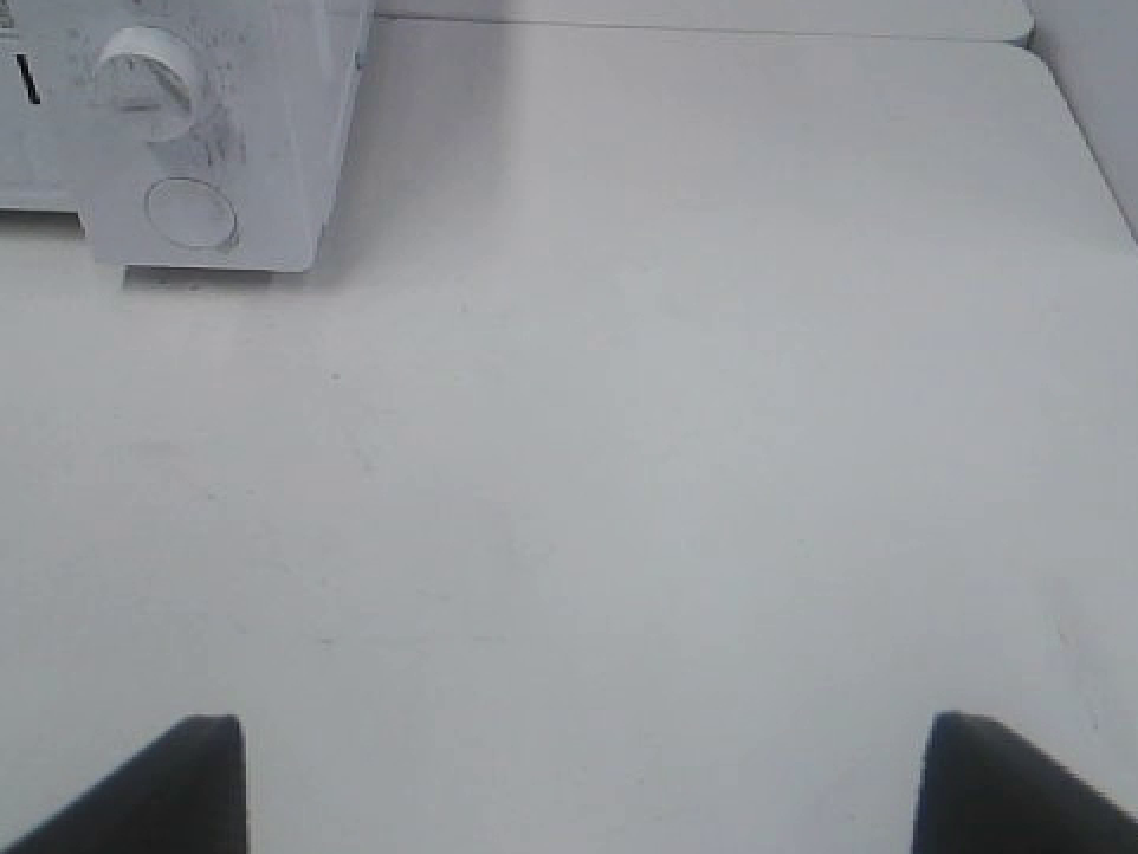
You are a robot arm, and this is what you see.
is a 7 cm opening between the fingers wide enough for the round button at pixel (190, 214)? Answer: Yes.
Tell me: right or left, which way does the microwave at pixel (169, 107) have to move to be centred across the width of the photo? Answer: Right.
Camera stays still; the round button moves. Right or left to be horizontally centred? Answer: Right.
